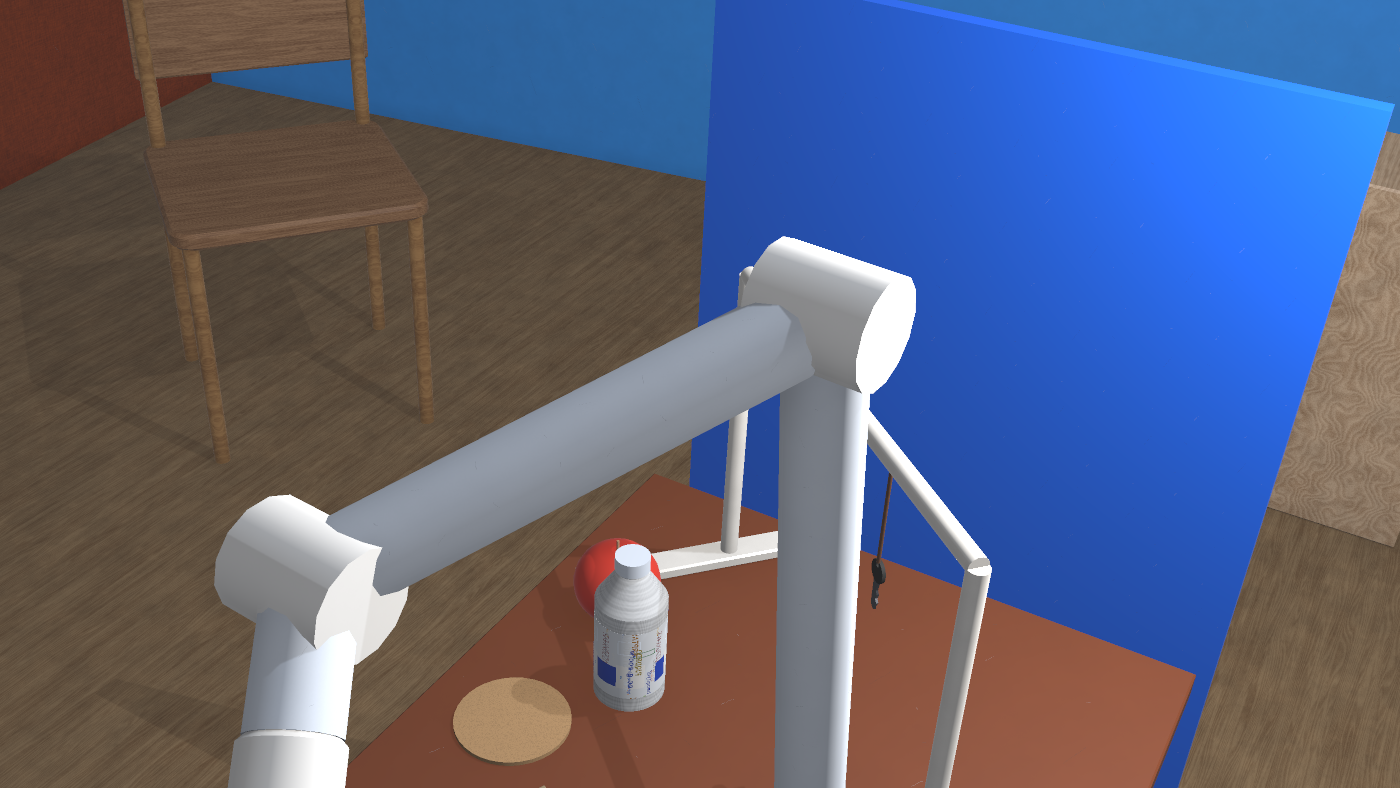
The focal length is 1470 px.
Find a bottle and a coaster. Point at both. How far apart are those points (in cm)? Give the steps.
Bottle: pixel (630, 633), depth ≈ 122.4 cm
Coaster: pixel (512, 721), depth ≈ 124.9 cm
Difference in the image plane ≈ 12.9 cm
Depth difference = 124.9 − 122.4 = 2.5 cm
Total distance = √(difference in the image plane² + depth difference²) = √(12.9² + 2.5²) = 13.1 cm
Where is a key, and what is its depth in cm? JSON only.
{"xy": [878, 579], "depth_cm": 111.3}
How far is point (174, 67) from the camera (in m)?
2.664
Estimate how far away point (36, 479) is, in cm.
260.4
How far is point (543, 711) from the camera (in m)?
1.261
